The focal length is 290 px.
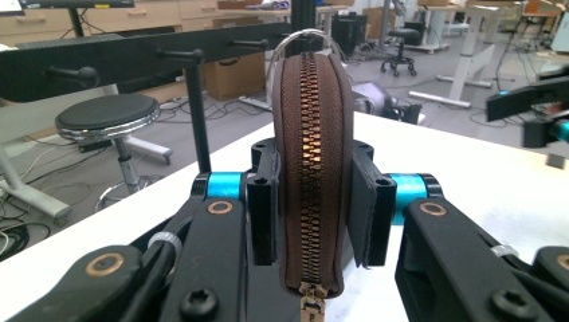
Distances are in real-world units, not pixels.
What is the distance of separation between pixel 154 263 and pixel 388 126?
523 millimetres

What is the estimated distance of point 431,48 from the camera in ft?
13.056

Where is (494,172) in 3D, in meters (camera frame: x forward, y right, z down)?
(0.394, 0.286, 0.015)

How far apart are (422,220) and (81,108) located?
118.6 cm

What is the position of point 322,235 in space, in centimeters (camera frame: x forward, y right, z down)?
(9.5, 1.2, 2.4)

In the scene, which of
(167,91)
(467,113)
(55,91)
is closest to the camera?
(55,91)

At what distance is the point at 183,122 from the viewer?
2.191 m

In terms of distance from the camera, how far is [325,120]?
90mm

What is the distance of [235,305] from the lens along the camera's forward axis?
0.046m

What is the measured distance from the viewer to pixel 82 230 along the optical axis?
0.329 meters

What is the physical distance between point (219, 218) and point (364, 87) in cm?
205.8

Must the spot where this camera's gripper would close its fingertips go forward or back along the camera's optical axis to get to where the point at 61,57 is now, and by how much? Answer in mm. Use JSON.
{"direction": "forward", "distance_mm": 42}

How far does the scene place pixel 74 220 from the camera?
1.284 m

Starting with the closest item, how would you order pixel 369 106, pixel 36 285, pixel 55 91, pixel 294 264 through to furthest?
pixel 294 264, pixel 55 91, pixel 36 285, pixel 369 106

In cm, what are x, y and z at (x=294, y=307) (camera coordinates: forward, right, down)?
(23.1, 0.8, 11.7)

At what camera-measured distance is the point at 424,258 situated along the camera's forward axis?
0.062m

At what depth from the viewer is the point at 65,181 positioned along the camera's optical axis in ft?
5.062

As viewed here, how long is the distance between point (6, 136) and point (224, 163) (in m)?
1.415

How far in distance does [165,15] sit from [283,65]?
2552 mm

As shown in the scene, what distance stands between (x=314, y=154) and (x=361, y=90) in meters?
2.014

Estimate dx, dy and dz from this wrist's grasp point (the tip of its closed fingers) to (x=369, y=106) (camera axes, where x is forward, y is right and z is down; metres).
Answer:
(1.772, 0.541, -0.361)

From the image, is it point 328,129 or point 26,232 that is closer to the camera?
point 328,129

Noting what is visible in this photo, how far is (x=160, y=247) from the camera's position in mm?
68

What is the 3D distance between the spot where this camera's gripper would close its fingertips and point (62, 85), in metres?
0.146

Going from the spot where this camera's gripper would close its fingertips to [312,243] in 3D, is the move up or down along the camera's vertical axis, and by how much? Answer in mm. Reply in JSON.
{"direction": "down", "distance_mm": 19}

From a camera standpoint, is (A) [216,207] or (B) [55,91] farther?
(B) [55,91]

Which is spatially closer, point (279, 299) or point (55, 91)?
point (55, 91)
